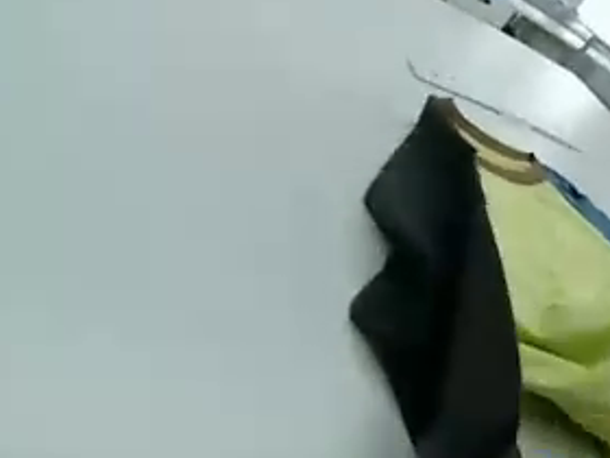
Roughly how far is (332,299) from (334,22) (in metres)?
0.42

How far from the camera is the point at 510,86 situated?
649 millimetres

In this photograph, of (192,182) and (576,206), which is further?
(576,206)

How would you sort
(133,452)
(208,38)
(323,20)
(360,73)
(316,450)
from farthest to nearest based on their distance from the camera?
(323,20)
(360,73)
(208,38)
(316,450)
(133,452)

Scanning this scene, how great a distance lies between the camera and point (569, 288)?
0.943 ft

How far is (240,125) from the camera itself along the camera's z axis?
0.30 metres

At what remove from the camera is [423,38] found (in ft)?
2.10

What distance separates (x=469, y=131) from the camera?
1.357ft

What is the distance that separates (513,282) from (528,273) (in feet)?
0.08

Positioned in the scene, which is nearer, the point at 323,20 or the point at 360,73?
the point at 360,73

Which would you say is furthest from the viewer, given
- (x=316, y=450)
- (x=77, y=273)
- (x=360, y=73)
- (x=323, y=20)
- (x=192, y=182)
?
(x=323, y=20)

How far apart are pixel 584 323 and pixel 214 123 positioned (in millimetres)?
251

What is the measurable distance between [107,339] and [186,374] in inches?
1.38

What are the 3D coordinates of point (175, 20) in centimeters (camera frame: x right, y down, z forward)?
(-13.1, -18.9, 38.3)

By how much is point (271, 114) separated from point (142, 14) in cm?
18.8

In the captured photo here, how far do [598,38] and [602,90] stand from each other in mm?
374

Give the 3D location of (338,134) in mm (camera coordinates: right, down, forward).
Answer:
(22, -69, 331)

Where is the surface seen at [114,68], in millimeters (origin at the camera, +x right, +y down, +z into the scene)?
(-144, -115, 298)

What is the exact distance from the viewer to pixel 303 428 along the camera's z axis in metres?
0.17

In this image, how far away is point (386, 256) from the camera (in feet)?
0.83

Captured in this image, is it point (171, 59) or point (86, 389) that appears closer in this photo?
point (86, 389)

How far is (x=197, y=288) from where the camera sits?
0.20 metres

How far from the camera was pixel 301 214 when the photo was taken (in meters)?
0.25
